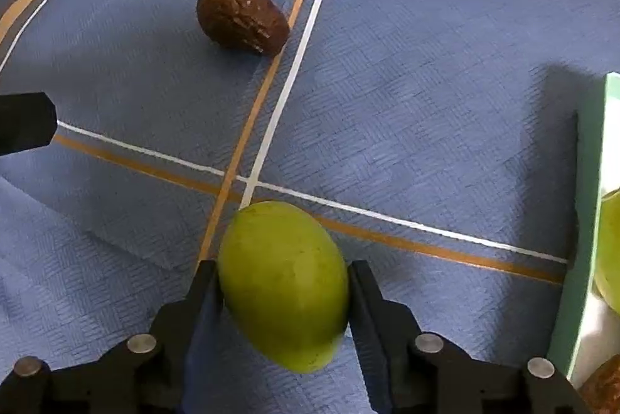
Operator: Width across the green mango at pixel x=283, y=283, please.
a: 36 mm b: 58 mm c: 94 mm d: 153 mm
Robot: a
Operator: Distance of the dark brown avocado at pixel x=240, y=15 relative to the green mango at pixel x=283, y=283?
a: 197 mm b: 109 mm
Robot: b
